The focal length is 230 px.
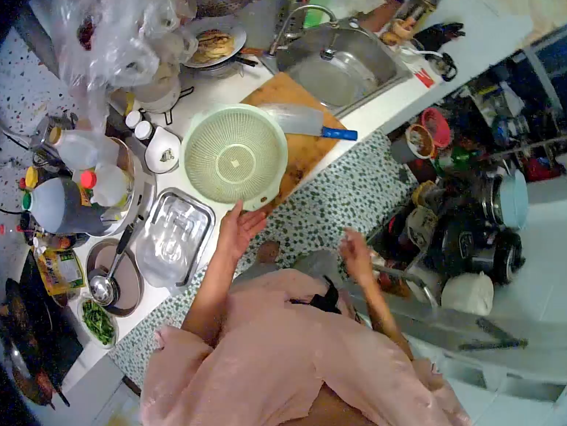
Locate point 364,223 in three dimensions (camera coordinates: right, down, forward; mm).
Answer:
(562, 79, 1500)

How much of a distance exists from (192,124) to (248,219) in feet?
0.902

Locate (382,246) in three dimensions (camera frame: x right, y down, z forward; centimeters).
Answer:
(66.7, 23.0, 141.5)

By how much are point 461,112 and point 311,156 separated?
60.99 inches

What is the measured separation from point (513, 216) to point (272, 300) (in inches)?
39.72

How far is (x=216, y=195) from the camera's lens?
61.0cm

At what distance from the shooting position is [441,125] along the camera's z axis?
4.322ft

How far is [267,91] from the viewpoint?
62.3cm

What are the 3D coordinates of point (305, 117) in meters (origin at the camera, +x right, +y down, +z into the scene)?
(0.062, -0.282, 0.628)

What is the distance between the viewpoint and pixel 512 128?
95.4cm

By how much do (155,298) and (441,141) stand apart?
1.974 m

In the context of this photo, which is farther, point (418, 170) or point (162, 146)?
point (418, 170)

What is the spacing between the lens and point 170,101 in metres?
0.545

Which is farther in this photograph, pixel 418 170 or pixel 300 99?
pixel 418 170

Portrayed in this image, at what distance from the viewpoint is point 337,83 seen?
3.008 feet

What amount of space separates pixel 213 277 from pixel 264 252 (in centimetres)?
98.2

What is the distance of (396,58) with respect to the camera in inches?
29.34

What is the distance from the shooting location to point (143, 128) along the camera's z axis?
521 mm

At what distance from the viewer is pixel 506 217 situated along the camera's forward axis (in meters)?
0.613

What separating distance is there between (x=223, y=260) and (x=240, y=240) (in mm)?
60
